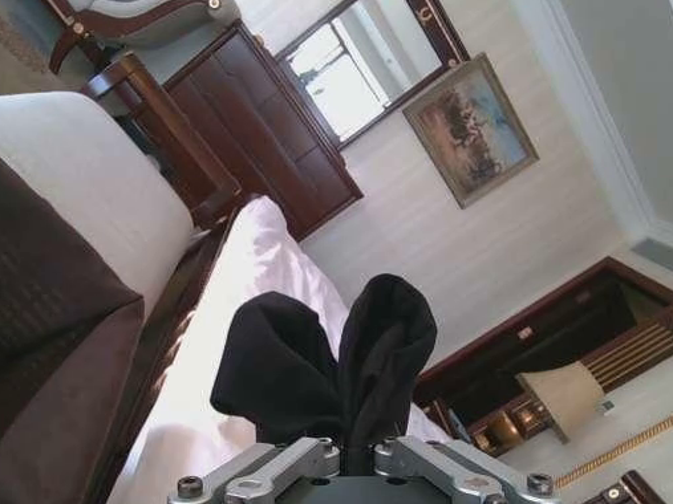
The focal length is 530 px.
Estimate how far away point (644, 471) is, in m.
2.450
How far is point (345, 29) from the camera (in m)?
3.110
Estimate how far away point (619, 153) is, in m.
3.501
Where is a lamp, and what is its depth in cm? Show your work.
Location: (570, 391)
Endpoints: (545, 406), (591, 373)
Span in pixels = sqrt((591 - 545)**2 + (406 - 373)**2) = 57 px
True span ~ 30.0 cm
Distance from the camera = focal length * true span / span in pixels = 530 * 30.0 / 57 = 278.9 cm
